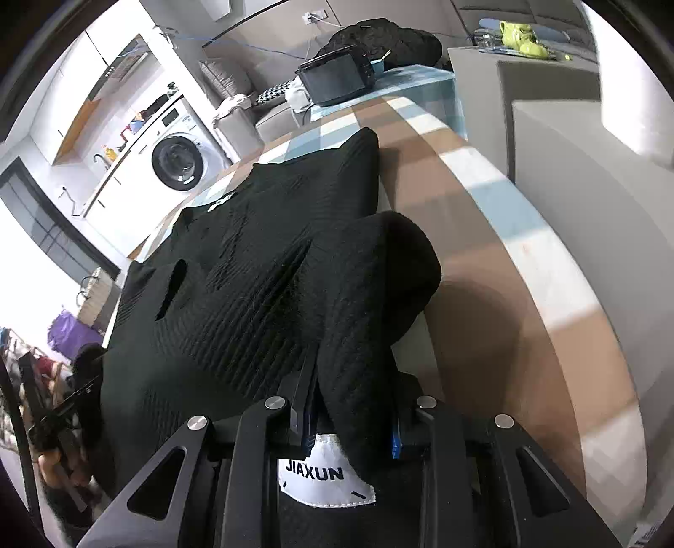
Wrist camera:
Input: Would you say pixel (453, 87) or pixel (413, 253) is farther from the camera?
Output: pixel (453, 87)
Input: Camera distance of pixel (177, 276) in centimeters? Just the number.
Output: 26.4
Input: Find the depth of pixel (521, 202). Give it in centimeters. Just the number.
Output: 15.6
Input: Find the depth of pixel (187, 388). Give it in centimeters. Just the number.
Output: 14.9
